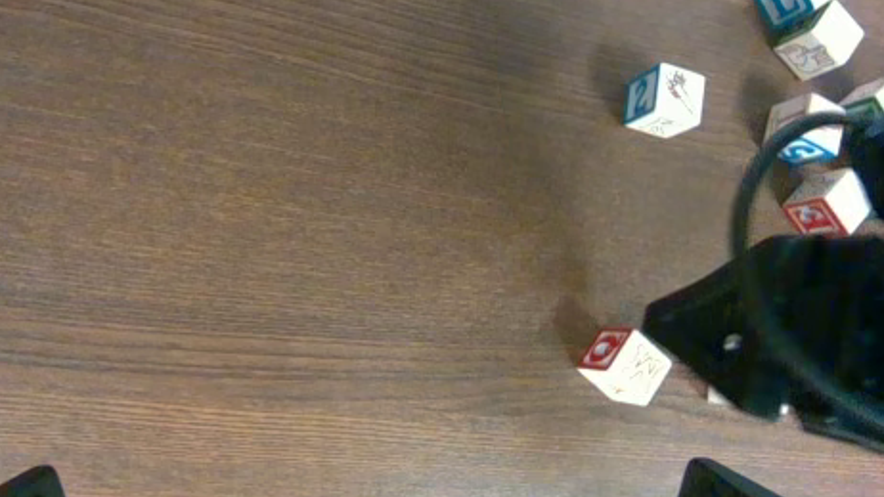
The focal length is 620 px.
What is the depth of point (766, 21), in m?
0.41
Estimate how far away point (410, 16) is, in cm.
34.4
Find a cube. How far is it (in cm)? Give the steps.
Pixel: (666, 88)
Opposite edges: (628, 95), (700, 105)
Apparent size = sqrt((700 - 628)^2 + (105 - 95)^2) = 73 px
Real size ≈ 4.0 cm
Distance from the camera = focal length * real size / apparent size = 620 * 4.0 / 73 = 34.0 cm
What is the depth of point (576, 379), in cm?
35.3
